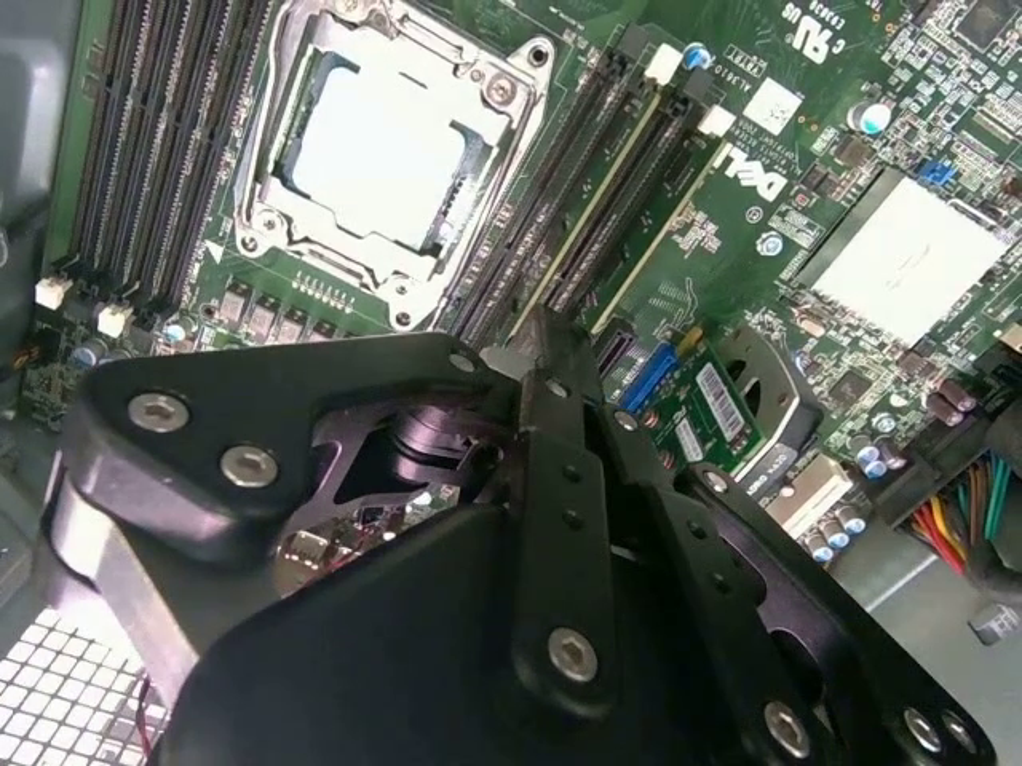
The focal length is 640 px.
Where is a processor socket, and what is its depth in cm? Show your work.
Position in the image: (395, 128)
Opposite edges: (256, 129), (500, 192)
Apparent span = √((500 − 256)² + (192 − 129)²) = 252 px
True span ≈ 7.5 cm
Distance = focal length × true span ÷ apparent span = 640 × 7.5 ÷ 252 = 19.0 cm
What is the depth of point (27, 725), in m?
0.177
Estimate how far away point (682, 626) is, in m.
0.081
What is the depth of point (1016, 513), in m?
0.205
